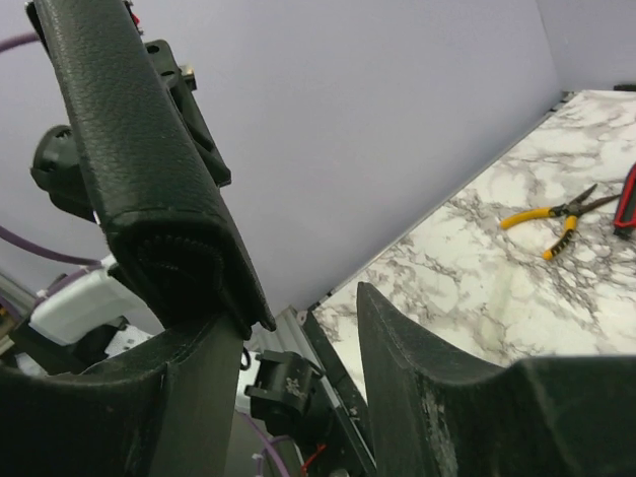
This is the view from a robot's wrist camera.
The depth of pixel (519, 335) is 0.50m.
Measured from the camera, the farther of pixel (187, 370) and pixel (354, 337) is pixel (354, 337).
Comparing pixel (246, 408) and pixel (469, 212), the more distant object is pixel (469, 212).
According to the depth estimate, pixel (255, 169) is 0.70m from the camera.
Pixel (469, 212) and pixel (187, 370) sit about 0.71m from each other.
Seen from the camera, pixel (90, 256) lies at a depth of 0.66m.
